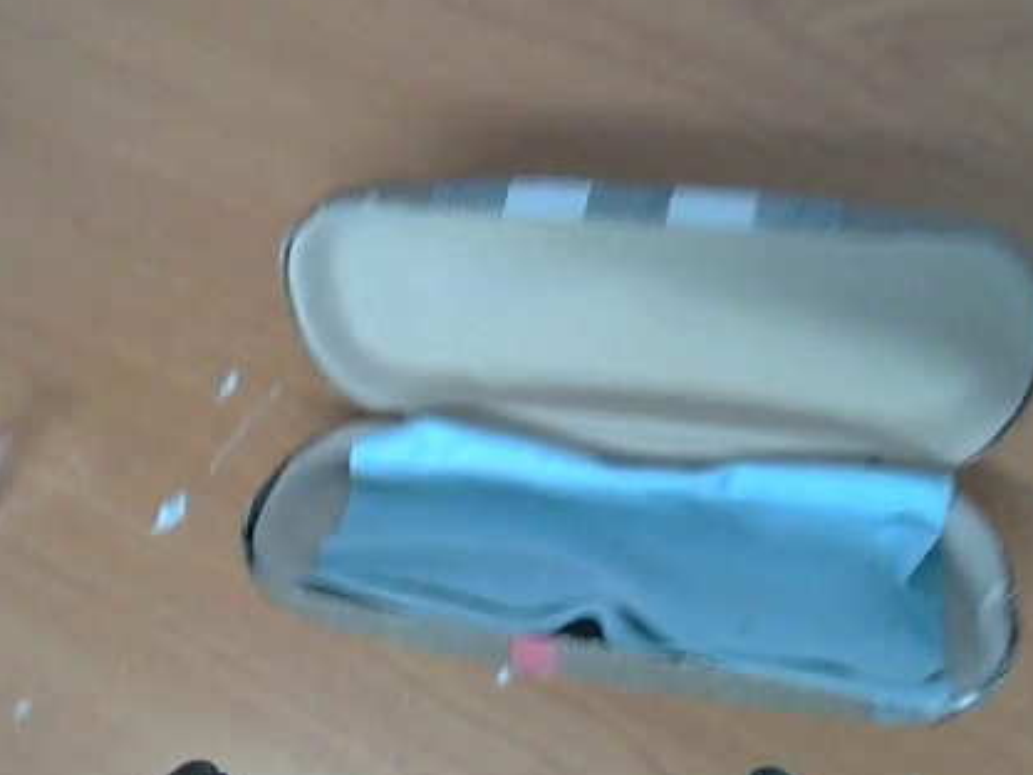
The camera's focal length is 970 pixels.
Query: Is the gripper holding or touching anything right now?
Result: No, the gripper doesn't appear to be holding or touching anything.
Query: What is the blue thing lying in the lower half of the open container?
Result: Cloth
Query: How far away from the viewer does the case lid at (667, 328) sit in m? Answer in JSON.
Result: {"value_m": 0.221}
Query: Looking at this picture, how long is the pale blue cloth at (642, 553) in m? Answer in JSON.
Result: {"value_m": 0.131}
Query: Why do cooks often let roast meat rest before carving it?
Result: Resting lets the juices settle back through the meat so that less runs out when it is cut.
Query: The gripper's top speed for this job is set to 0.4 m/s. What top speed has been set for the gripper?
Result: 0.4 m/s
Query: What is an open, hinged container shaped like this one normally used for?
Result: It is normally used to store and protect a pair of glasses.
